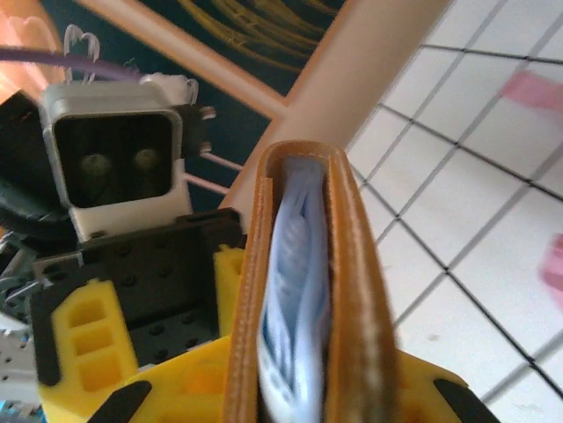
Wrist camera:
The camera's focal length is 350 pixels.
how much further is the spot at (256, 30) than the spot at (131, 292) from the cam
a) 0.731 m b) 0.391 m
b
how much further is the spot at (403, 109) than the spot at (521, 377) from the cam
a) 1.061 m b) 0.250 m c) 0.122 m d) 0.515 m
b
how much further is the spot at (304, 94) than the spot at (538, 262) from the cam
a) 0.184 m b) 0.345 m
b
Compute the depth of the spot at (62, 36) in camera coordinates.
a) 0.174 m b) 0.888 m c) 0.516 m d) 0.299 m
c
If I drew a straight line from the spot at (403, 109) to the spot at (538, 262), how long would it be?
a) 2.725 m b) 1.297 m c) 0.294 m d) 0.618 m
c
